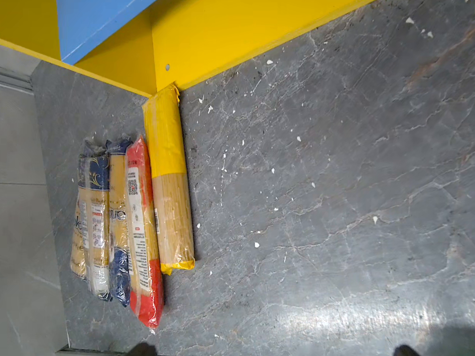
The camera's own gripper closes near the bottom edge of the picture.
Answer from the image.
end-effector offset to the pasta bag located at <163, 125>: Left: 16.7cm, up: 1.5cm and forward: 34.9cm.
